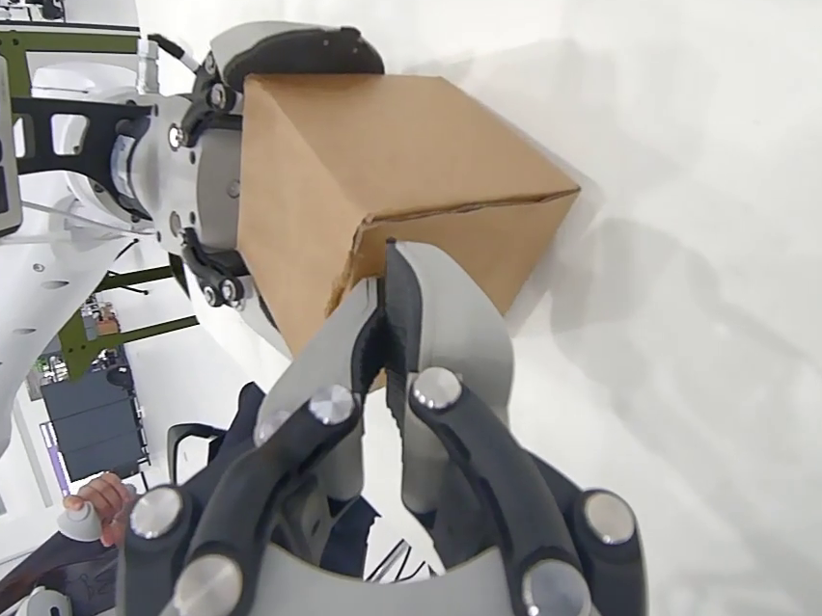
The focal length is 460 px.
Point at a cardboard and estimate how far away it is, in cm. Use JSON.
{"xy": [344, 161], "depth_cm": 12.6}
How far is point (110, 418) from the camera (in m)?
4.493
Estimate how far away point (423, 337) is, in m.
0.092
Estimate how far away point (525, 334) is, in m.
0.190
